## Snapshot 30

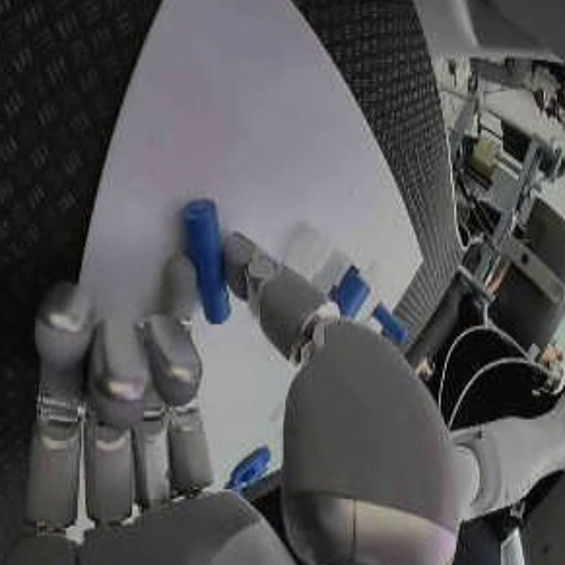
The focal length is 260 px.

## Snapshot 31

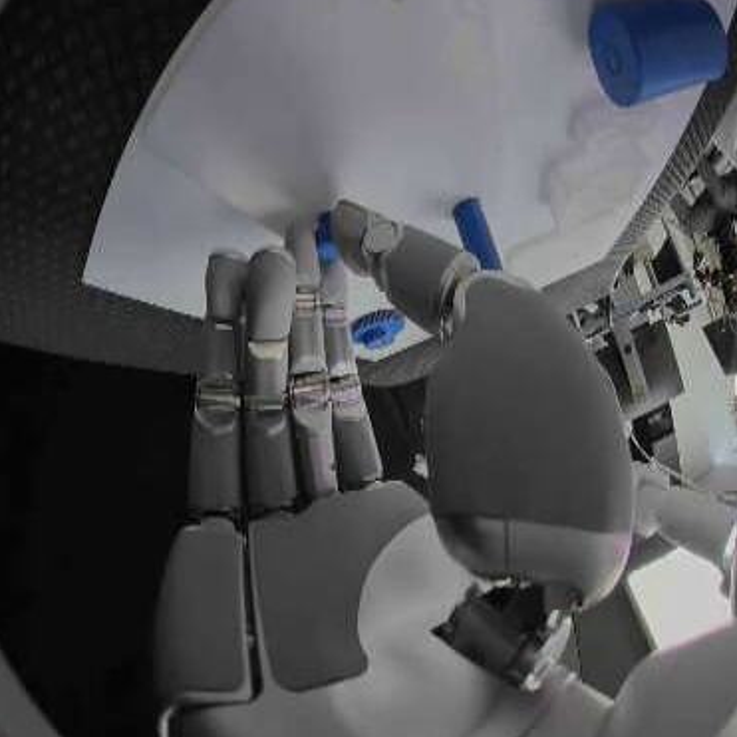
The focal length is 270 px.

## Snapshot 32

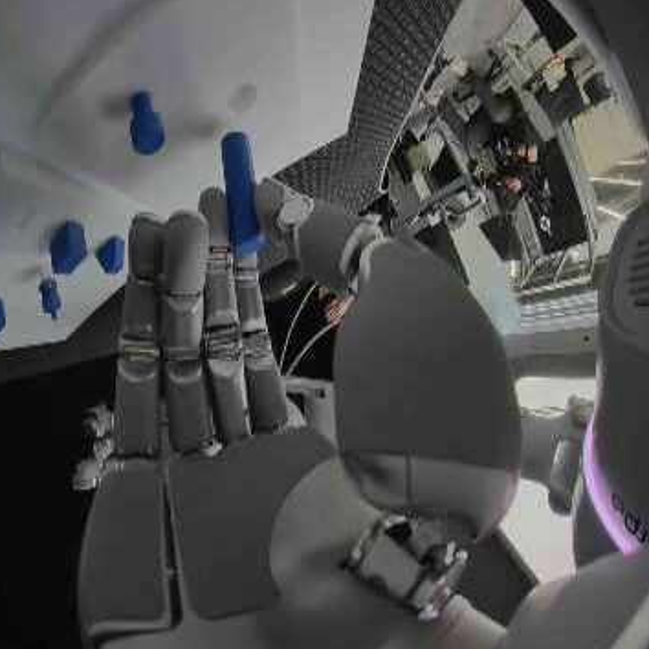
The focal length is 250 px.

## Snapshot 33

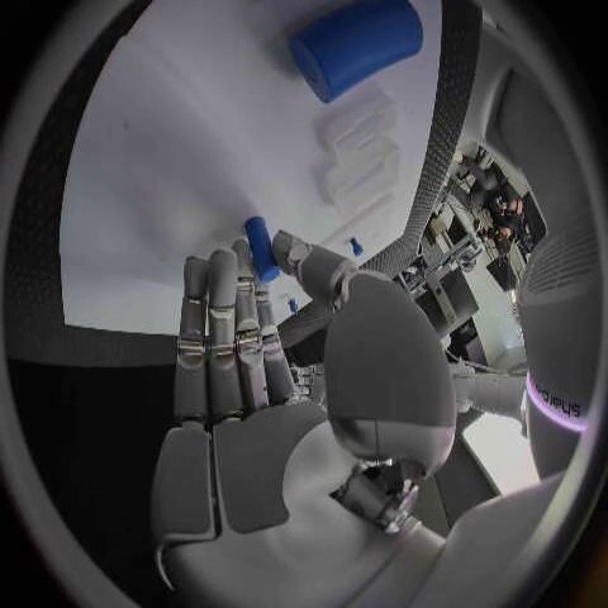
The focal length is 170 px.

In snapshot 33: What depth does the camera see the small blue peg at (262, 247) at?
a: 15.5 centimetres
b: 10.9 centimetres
b
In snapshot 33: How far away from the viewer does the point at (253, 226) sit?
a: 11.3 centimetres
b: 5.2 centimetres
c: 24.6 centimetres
a
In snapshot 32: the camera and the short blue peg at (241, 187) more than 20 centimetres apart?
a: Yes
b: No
b
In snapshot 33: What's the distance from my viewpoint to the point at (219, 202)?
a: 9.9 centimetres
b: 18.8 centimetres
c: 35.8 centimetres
a
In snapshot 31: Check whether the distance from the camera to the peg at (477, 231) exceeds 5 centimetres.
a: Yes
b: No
a
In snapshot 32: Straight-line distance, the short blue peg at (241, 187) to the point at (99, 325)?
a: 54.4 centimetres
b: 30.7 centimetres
b
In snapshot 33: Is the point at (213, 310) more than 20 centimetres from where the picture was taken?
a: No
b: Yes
a
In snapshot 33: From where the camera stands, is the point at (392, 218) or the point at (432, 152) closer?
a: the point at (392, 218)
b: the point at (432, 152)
b
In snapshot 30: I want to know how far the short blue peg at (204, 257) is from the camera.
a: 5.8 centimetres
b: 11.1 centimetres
b
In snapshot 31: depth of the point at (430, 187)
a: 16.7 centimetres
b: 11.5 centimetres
b
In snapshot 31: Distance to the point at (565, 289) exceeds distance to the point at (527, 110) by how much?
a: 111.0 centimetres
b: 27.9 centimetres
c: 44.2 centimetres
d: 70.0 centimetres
b
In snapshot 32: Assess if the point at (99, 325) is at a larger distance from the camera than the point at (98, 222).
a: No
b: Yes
b
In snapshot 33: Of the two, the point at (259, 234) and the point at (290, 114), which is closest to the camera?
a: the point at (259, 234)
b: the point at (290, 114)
b
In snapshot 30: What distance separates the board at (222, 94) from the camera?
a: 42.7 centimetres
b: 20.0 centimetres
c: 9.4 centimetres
c
